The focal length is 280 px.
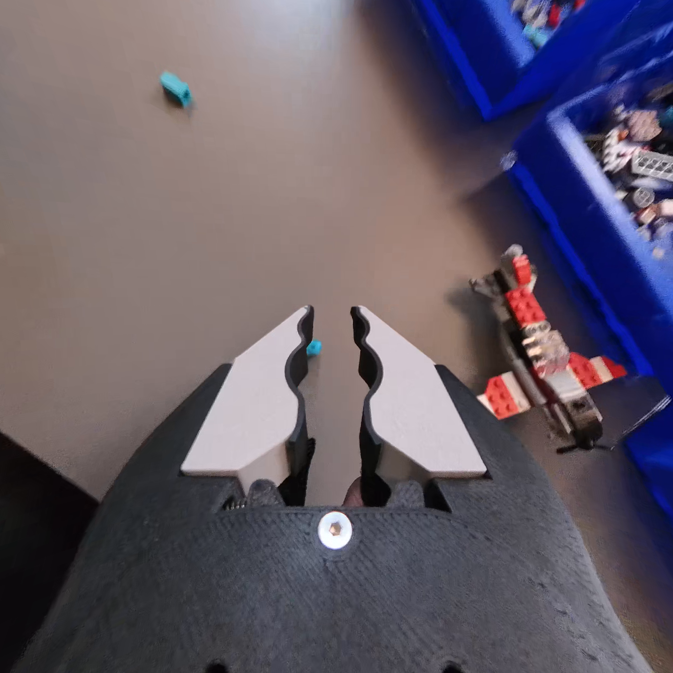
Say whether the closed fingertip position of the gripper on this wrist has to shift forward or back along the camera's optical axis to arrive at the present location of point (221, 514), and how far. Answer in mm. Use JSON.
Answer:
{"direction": "back", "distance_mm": 100}

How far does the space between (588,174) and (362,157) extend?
0.138 metres

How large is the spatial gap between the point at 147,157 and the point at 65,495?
20.5 cm

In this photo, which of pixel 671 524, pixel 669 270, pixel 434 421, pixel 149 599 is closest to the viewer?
pixel 149 599

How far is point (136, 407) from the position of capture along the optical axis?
16.4cm

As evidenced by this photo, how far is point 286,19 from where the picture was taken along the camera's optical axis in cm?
20.4

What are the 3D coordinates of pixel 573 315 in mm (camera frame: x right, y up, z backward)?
(179, 15, -213)

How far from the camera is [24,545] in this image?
14.8cm

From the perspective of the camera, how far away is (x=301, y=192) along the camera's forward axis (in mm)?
193

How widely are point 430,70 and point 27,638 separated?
17.11 inches

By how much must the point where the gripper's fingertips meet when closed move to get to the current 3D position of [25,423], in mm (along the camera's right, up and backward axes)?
(-170, -63, -2)

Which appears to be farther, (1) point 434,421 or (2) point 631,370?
(2) point 631,370

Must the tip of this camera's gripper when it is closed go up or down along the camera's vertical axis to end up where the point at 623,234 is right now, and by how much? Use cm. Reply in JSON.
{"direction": "up", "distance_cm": 4.4}

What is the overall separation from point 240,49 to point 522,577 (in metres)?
0.299

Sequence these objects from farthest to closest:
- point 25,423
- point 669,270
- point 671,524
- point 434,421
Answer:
point 669,270
point 671,524
point 25,423
point 434,421

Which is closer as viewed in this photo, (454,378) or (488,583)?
(488,583)

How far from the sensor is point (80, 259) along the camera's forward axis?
168 mm

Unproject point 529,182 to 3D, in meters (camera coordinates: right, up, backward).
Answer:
(0.139, 0.111, -0.203)

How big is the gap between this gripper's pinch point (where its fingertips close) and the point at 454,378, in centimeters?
7.8

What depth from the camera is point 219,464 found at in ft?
0.211

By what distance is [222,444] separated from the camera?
0.069 meters

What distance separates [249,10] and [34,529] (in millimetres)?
352

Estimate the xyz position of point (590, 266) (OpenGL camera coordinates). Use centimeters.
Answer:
(16.6, 4.6, -18.5)

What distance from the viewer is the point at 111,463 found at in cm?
15.9

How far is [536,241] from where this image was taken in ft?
0.707

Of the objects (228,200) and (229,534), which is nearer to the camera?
(229,534)

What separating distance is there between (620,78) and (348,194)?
178 mm
